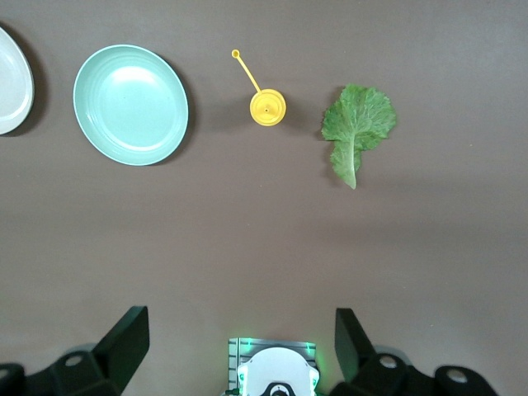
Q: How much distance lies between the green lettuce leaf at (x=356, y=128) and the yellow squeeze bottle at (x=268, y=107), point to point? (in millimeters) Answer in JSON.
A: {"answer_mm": 200}
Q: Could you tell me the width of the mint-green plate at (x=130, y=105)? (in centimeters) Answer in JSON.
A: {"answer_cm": 20.4}
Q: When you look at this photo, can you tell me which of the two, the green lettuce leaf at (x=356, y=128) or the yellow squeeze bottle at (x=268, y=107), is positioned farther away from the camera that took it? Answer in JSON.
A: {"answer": "green lettuce leaf"}
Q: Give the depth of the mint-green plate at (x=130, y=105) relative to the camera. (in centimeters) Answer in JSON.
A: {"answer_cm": 56.4}
